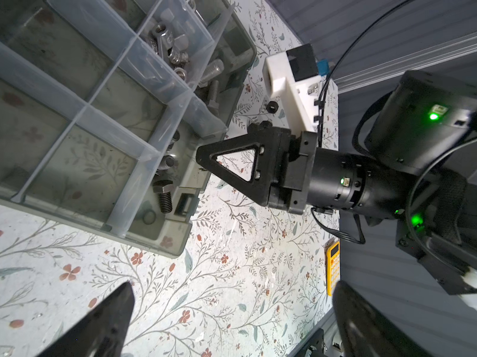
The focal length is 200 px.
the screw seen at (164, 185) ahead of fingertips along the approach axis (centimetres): 13.5
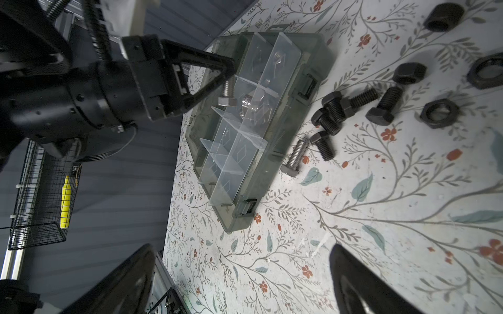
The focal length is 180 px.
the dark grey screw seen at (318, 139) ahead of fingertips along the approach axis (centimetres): 14.1
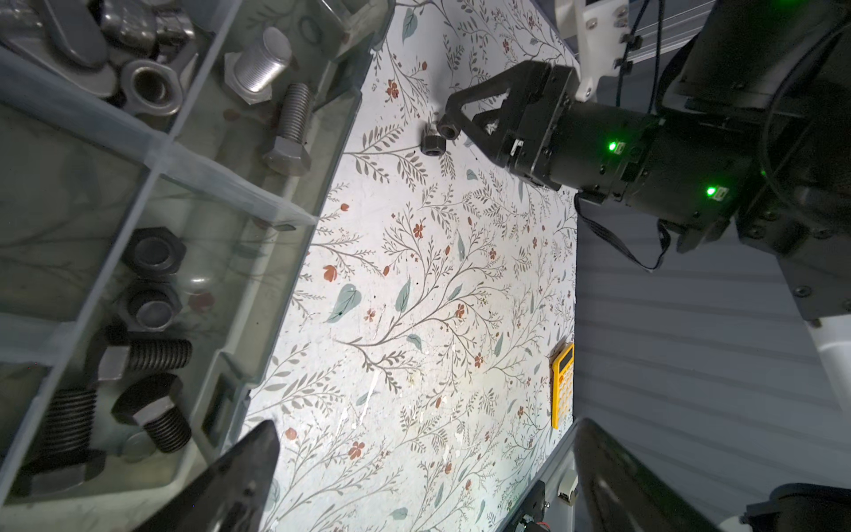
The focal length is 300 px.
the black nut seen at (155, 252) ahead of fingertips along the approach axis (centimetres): 6.1
